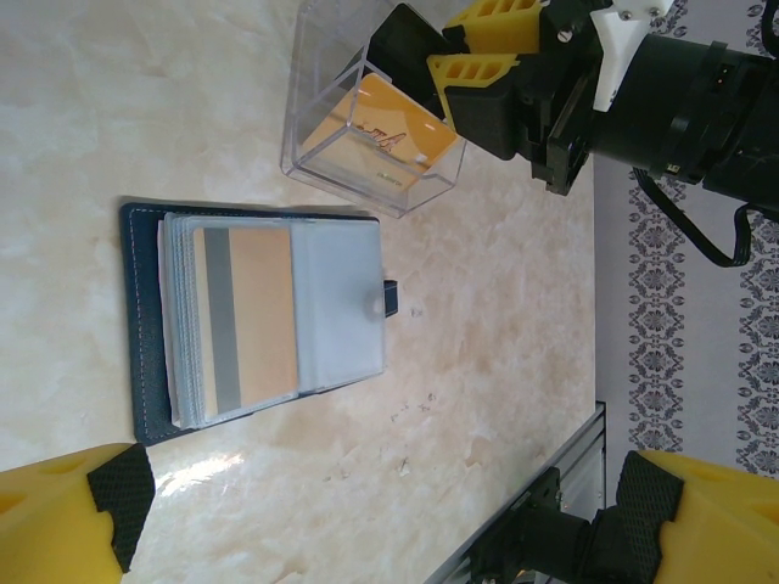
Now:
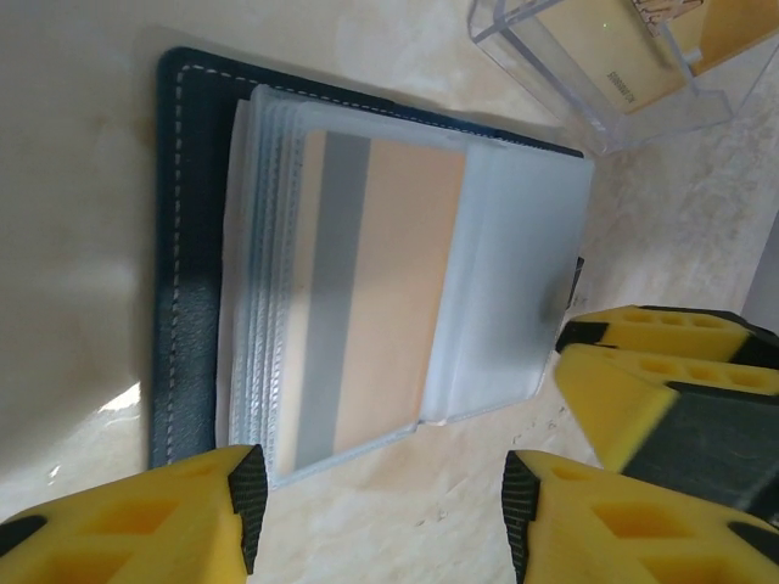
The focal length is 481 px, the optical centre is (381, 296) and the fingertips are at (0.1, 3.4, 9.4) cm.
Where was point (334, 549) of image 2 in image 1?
[262, 490]
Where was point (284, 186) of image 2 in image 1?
[186, 258]
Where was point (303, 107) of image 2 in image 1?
[190, 219]
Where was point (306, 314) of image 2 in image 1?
[209, 322]
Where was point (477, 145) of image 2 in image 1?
[295, 223]
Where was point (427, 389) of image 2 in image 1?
[301, 370]
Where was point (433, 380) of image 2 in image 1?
[302, 362]
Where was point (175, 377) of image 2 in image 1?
[144, 366]
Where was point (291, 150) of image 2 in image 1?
[187, 239]
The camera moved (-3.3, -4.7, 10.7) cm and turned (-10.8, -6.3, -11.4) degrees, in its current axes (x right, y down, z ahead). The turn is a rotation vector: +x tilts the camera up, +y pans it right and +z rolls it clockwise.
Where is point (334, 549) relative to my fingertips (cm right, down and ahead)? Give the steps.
Match in image 1: (262, 490)
Lens distortion: small
Corrected for the turn = (262, 490) rotated by (10.8, 6.3, 11.4) degrees = (297, 368)
Parallax in y = 368 - 549 = -181 px
Pixels from centre = 368 - 296 = 72 px
Depth = (focal length × move down - pixels from centre × move ahead) / parallax = (481 × (-4.7) - 72 × 10.7) / (-181) = (-2260.7 - 770.4) / (-181) = -3031.1 / (-181) = 16.7 cm
Right of the camera = (x - centre x) × depth / focal length = (334 - 381) × 16.7 / 481 = -1.6 cm
Down from the camera = (y - centre y) × depth / focal length = (549 - 296) × 16.7 / 481 = 8.8 cm
From the fingertips = (right, down, depth) - fingertips = (-1.6, 8.8, 16.7) - (0.1, 3.4, 9.4) = (-1.7, 5.4, 7.3) cm
Between the fingers? no
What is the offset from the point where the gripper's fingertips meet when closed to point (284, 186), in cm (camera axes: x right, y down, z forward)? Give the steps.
Match in image 1: (186, 258)
Lens distortion: small
Corrected for the turn = (186, 258) rotated by (10.8, 6.3, 11.4) degrees = (259, 135)
Parallax in y = 135 - 186 = -51 px
Pixels from centre = 135 - 296 = -161 px
Depth = (focal length × move down - pixels from centre × move ahead) / parallax = (481 × (-4.7) - (-161) × 10.7) / (-51) = (-2260.7 - (-1722.7)) / (-51) = -538 / (-51) = 10.5 cm
Right of the camera = (x - centre x) × depth / focal length = (284 - 381) × 10.5 / 481 = -2.1 cm
Down from the camera = (y - centre y) × depth / focal length = (186 - 296) × 10.5 / 481 = -2.4 cm
From the fingertips = (right, down, depth) - fingertips = (-2.1, -2.4, 10.5) - (0.1, 3.4, 9.4) = (-2.2, -5.8, 1.1) cm
Between the fingers? no
